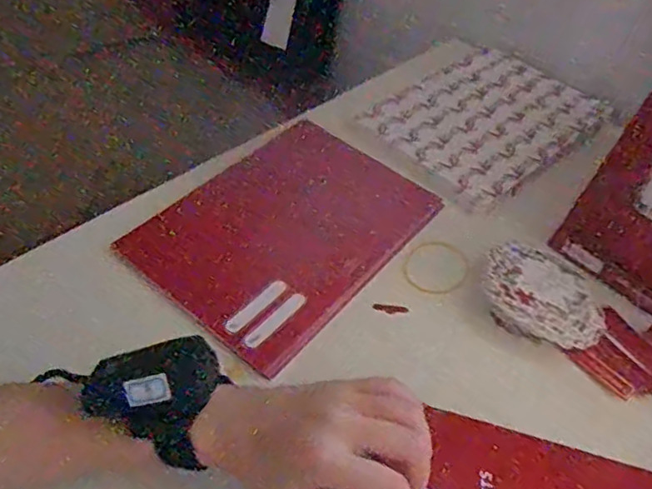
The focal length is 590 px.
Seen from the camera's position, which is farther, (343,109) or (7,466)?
(343,109)

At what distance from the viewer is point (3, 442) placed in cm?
31.6

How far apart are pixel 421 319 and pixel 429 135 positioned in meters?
0.230

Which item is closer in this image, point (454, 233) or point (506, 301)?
point (506, 301)

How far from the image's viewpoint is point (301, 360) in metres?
0.442

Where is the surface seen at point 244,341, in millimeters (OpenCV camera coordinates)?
(-62, 74, 441)

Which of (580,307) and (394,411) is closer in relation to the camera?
(394,411)

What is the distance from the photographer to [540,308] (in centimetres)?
46.7

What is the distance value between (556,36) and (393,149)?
0.303 meters

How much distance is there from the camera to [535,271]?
0.490 m

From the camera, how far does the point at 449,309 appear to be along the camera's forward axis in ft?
1.626

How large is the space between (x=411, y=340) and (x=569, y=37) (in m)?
0.484

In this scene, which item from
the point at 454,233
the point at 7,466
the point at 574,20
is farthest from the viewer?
the point at 574,20

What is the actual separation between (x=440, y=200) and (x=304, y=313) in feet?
0.611

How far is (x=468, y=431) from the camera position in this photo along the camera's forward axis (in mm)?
400

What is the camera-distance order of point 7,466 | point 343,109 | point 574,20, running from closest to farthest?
point 7,466 < point 343,109 < point 574,20

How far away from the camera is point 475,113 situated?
66.3 centimetres

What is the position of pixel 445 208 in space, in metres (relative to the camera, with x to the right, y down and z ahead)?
(0.111, -0.034, 0.563)

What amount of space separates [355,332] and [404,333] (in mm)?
39

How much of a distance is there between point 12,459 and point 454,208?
0.416 m

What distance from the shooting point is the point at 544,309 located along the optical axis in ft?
1.533

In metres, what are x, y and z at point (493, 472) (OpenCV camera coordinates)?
(0.103, 0.142, 0.377)

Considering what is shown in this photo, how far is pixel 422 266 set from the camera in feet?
1.707
